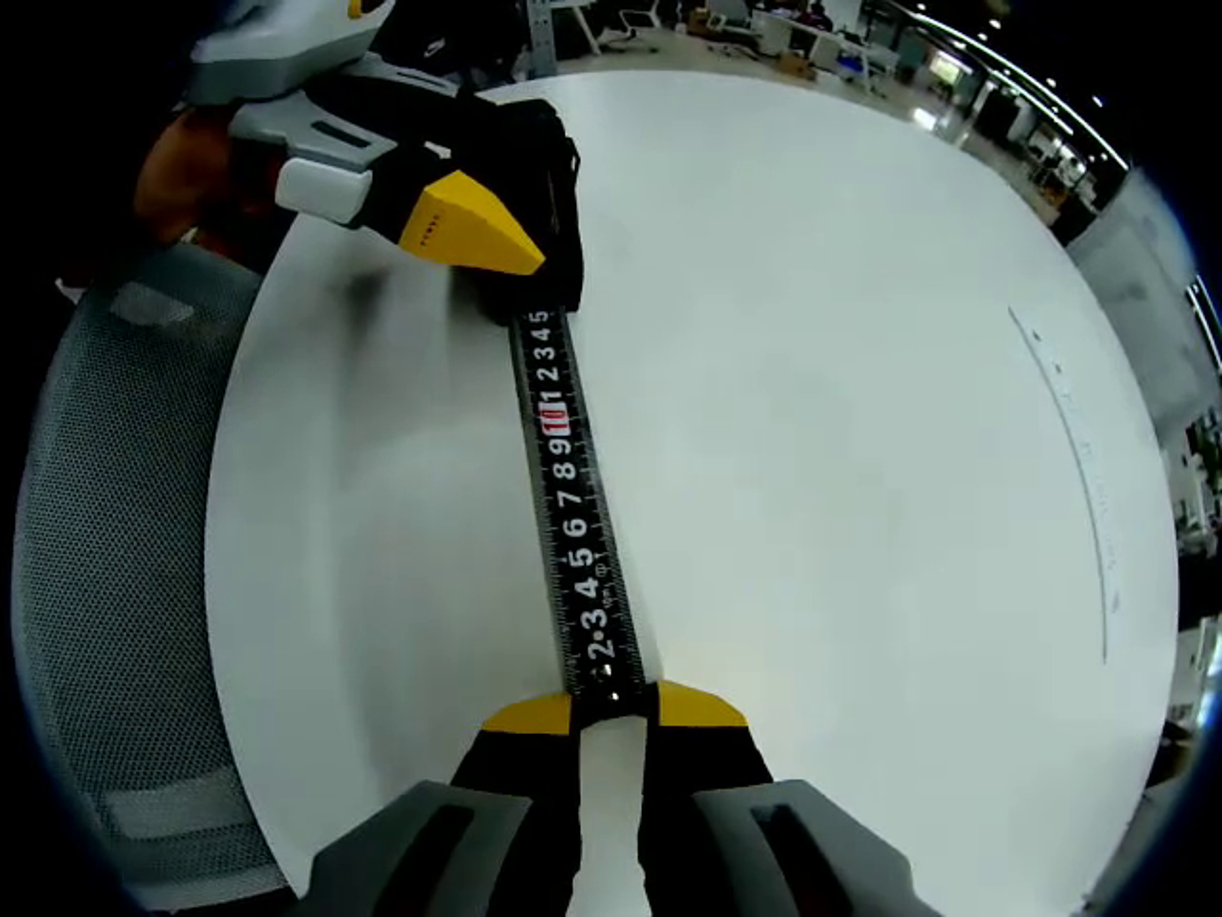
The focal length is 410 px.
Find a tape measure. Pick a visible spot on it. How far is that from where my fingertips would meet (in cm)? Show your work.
Where the fingertips would meet: at (628, 670), depth ≈ 12.5 cm
Tape measure: at (596, 635), depth ≈ 11.1 cm
Ahead = object depth − fingertip depth = 11.1 − 12.5 = -1.4 cm
Right of the fingertips ≈ -1.0 cm
Down from the fingertips ≈ -1.9 cm
Straight-line distance = √(ahead² + right² + down²) = √((-1.4)² + (-1.0)² + (-1.9)²) = 2.6 cm
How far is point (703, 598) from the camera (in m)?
0.132
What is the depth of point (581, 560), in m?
0.118
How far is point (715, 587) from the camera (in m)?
0.133
